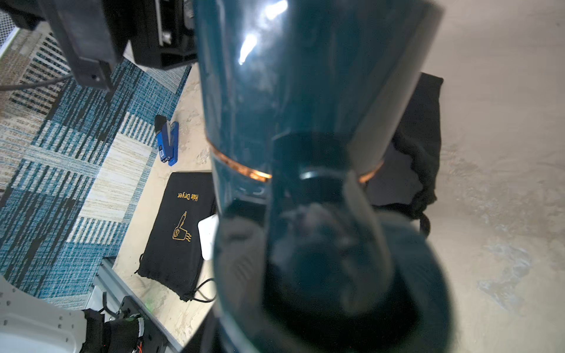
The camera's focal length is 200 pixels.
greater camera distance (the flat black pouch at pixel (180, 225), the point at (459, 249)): the flat black pouch at pixel (180, 225)
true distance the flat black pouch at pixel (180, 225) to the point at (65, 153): 15.7 inches
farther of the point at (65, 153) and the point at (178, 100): the point at (178, 100)
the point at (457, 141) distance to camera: 10.2 inches
